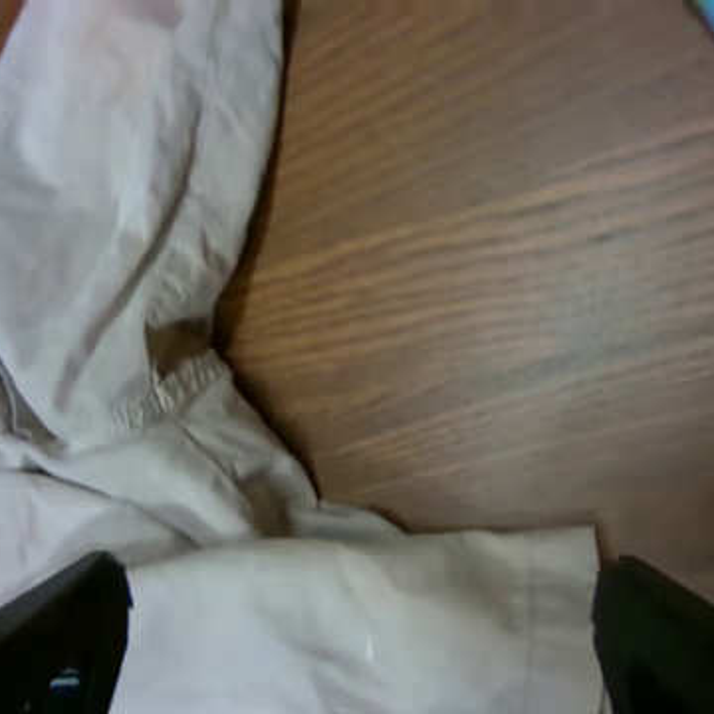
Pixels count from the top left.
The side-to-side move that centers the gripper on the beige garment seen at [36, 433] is 15.9 cm left.
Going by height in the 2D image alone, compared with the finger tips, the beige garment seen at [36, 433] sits higher.
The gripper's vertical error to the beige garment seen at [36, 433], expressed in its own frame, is 9.4 cm down.
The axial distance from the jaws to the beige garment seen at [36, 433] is 19.5 cm.
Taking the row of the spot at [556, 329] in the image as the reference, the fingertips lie below it.
